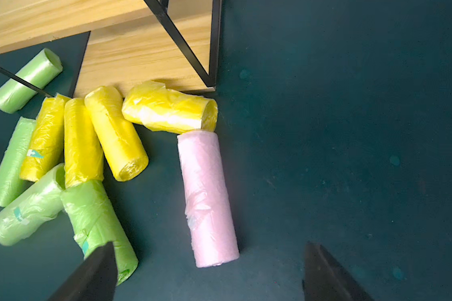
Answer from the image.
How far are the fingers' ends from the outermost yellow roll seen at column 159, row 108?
about 0.292 metres
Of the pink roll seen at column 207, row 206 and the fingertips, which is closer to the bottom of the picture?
the fingertips
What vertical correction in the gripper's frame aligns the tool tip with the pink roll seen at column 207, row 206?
0.136 metres down
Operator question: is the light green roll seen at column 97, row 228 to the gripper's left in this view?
yes
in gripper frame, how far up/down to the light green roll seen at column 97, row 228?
0.189 metres down
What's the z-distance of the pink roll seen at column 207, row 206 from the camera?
about 0.301 metres
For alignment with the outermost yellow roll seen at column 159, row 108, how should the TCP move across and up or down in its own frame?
0.063 metres left, 0.076 metres down
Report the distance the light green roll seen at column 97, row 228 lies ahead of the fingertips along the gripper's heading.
about 0.181 metres
